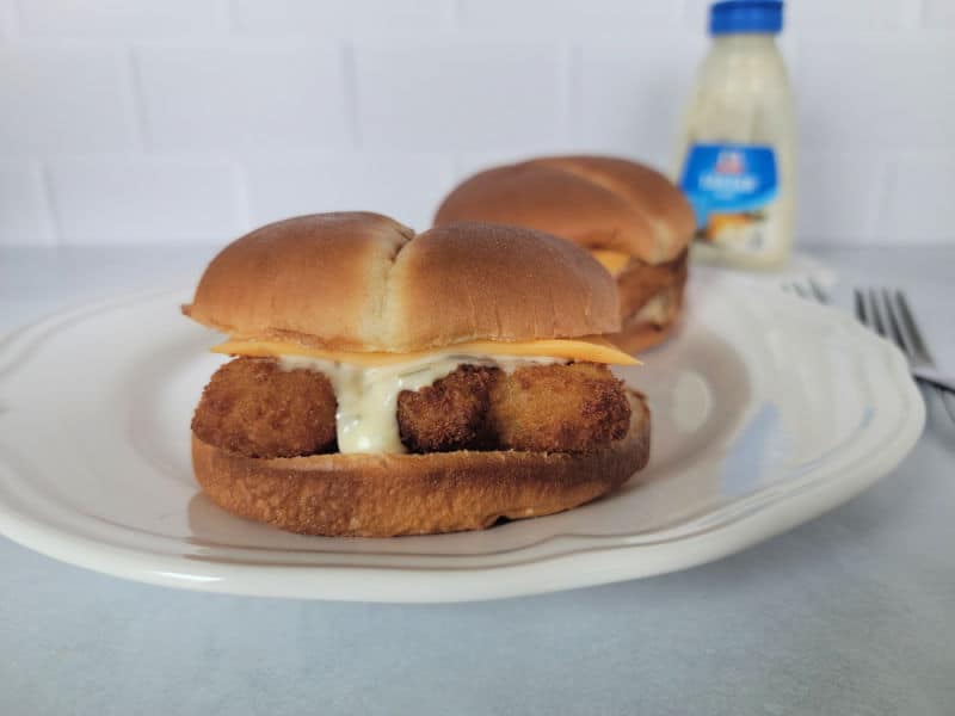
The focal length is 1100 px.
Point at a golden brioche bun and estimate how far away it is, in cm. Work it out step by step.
Pixel: (414, 485)
Edges: (210, 495), (644, 463)
Apparent span = √((644 − 210)² + (495 − 463)²) = 435 px
Actual span ≈ 9.7 cm
Depth = focal length × actual span ÷ apparent span = 1100 × 9.7 ÷ 435 = 24.5 cm
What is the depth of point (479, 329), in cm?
25.4
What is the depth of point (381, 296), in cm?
25.4
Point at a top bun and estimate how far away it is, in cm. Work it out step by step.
Pixel: (401, 284)
Edges: (201, 281), (616, 291)
Apparent span = √((616 − 201)² + (291 − 281)²) = 415 px
Actual span ≈ 9.7 cm
Depth = focal length × actual span ÷ apparent span = 1100 × 9.7 ÷ 415 = 25.7 cm
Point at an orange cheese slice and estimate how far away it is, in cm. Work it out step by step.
Pixel: (467, 347)
Edges: (213, 351), (635, 358)
Apparent span = √((635 − 213)² + (358 − 351)²) = 422 px
Actual span ≈ 10.1 cm
Depth = focal length × actual span ÷ apparent span = 1100 × 10.1 ÷ 422 = 26.3 cm
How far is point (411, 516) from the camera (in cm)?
24.5
